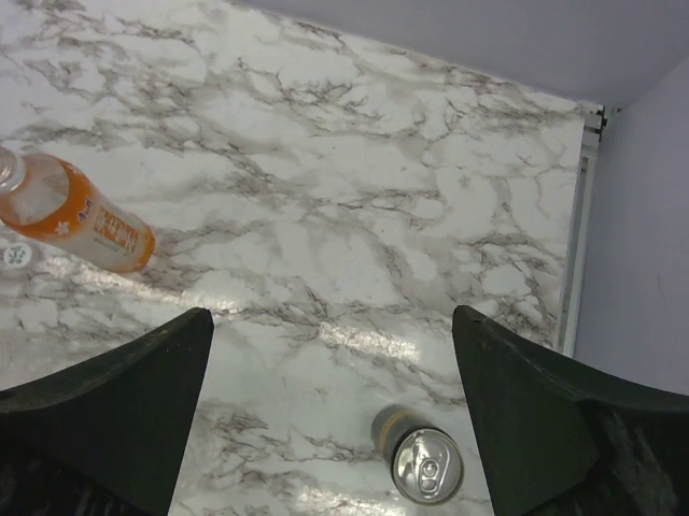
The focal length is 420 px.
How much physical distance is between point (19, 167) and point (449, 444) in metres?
0.354

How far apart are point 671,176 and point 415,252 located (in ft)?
0.923

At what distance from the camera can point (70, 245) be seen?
0.343 m

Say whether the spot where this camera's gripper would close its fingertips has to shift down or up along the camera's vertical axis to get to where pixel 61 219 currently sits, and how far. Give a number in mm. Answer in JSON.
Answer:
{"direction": "up", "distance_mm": 50}

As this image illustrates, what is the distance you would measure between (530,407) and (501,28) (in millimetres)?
531

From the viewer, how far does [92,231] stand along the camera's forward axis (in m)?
0.342

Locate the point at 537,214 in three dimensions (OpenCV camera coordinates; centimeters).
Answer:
(23.8, -5.7, 52.6)

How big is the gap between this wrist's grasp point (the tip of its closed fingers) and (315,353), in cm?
32.9

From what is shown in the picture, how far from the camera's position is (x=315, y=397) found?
0.456 meters

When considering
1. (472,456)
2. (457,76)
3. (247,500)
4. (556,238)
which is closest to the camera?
(247,500)

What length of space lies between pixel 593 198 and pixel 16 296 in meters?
0.705

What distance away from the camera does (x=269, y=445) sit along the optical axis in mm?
442

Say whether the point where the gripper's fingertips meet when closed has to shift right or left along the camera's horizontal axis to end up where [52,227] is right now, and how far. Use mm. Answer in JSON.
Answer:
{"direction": "left", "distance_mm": 211}

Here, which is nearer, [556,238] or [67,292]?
[67,292]

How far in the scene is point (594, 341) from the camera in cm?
49.3

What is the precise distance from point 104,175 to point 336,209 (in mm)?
273

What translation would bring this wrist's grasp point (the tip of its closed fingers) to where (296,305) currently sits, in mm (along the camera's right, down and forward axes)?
(-51, 32, 327)

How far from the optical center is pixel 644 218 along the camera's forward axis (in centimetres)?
46.5

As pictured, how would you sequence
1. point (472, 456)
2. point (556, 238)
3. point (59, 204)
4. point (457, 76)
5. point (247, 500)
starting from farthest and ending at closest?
1. point (457, 76)
2. point (556, 238)
3. point (472, 456)
4. point (247, 500)
5. point (59, 204)

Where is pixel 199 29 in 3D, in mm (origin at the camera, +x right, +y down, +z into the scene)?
(-191, -299, 541)

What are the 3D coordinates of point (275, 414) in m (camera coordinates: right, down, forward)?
(-0.077, 0.164, 0.449)

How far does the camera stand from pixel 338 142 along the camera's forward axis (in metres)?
0.523

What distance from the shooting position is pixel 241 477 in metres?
0.433

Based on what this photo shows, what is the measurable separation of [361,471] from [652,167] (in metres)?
0.469

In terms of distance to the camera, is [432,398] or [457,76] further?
[457,76]

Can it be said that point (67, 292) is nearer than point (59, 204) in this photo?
No

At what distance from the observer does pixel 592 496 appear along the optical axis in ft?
0.223
